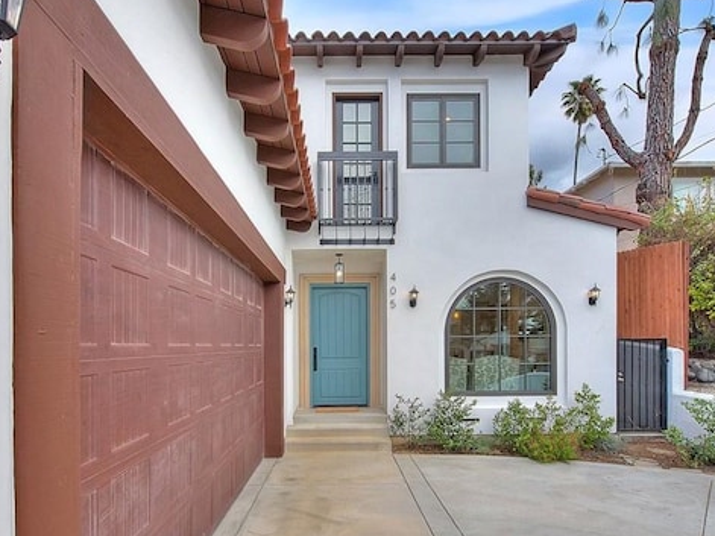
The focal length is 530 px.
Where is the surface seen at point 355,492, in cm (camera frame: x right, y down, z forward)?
(-2, 241, 564)

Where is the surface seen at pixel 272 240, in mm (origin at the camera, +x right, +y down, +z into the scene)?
(-1103, -350, 6812)

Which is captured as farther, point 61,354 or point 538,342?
point 538,342

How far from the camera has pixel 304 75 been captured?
28.2 ft

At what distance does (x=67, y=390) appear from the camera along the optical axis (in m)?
1.57

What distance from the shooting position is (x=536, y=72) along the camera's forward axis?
905 centimetres

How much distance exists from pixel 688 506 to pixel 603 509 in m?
0.92

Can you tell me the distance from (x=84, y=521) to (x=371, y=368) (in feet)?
24.6

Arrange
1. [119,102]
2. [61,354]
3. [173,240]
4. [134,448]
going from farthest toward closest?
[173,240] > [134,448] > [119,102] > [61,354]

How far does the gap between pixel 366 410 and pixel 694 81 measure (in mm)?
11812

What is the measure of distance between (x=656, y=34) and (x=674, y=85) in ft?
4.31

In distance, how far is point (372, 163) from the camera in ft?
28.3

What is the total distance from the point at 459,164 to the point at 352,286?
9.00ft

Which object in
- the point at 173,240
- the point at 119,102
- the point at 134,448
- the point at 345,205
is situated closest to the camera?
the point at 119,102

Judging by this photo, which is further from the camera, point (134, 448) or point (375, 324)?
point (375, 324)

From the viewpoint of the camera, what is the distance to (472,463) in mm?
7053

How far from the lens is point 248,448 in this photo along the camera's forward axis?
5.90 meters

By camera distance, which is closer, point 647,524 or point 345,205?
point 647,524

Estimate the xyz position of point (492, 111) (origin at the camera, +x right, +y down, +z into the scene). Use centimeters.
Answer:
(212, -247, 880)

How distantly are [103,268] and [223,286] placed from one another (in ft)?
7.85

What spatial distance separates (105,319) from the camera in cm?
238

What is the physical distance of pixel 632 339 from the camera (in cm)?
908

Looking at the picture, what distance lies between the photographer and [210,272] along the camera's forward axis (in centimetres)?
428
